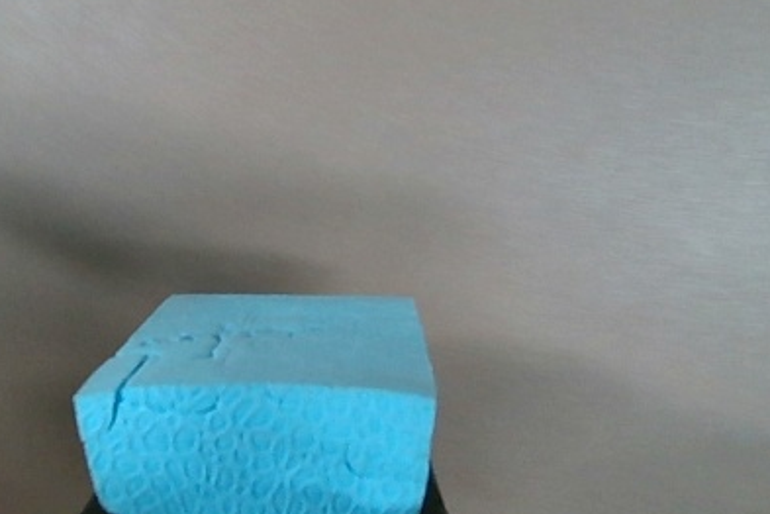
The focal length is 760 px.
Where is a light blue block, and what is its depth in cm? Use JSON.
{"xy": [255, 428], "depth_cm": 11.9}
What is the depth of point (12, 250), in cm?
27.3
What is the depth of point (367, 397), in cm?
11.8
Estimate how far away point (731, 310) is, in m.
0.238
